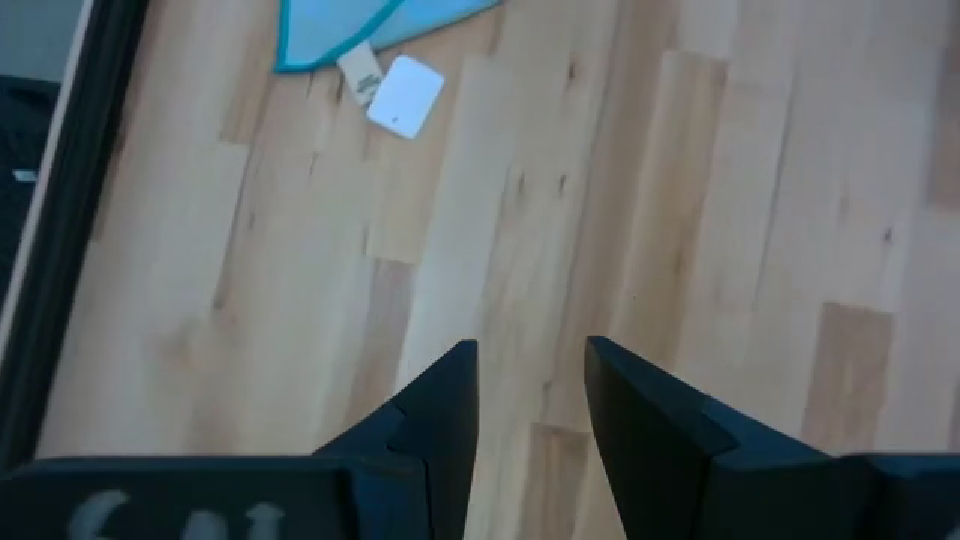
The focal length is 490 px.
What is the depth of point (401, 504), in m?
0.047
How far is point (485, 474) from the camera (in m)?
0.311
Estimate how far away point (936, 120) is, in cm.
31.8
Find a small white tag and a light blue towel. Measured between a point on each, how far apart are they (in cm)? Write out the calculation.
Small white tag: pixel (411, 84), depth ~ 32.7 cm
Light blue towel: pixel (324, 24), depth ~ 33.1 cm
Difference across the image ~ 7.5 cm
Depth difference = 33.1 - 32.7 = 0.4 cm
Straight-line distance = sqrt(difference across the image**2 + depth difference**2) = sqrt(7.5**2 + 0.4**2) = 7.5 cm
